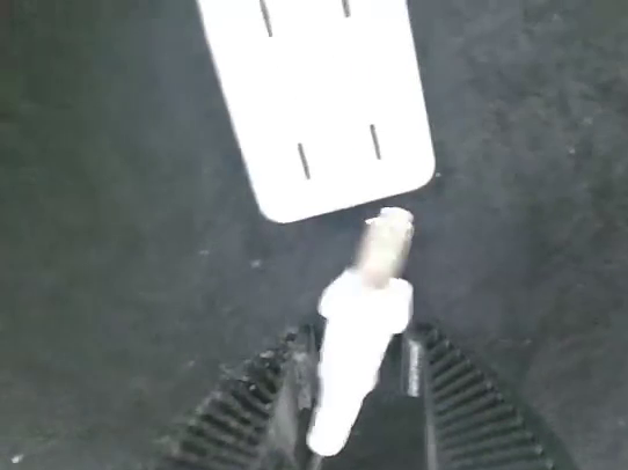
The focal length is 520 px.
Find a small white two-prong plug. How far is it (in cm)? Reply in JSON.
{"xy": [353, 349], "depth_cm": 10.8}
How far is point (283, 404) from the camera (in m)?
0.102
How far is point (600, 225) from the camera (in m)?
0.115
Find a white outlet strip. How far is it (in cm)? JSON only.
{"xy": [319, 105], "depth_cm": 8.1}
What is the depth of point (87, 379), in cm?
11.0
